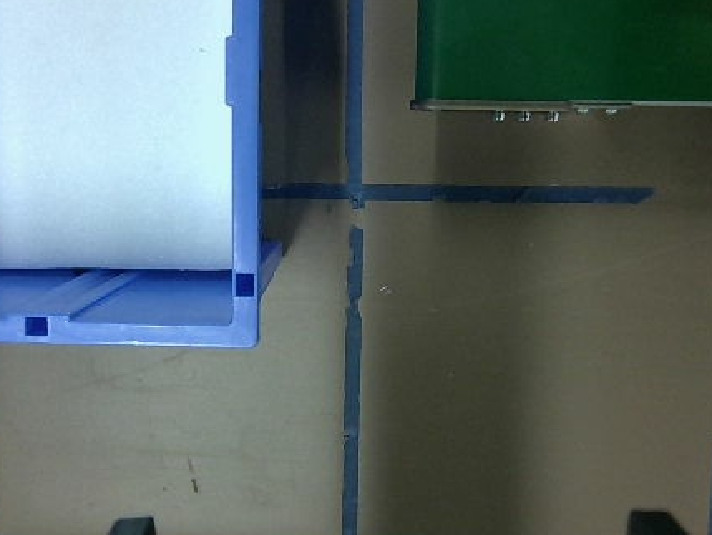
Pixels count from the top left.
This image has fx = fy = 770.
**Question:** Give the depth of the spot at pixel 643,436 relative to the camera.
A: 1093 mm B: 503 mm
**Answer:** B

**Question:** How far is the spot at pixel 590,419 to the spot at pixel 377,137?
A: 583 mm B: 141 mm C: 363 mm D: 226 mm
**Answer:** D

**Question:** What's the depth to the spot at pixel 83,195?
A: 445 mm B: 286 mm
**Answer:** A

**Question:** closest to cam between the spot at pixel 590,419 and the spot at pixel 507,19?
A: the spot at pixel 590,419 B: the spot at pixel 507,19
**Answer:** B

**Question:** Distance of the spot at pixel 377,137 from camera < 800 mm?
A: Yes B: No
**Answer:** A

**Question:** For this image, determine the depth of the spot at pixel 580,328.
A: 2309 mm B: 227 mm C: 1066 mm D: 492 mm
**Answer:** D

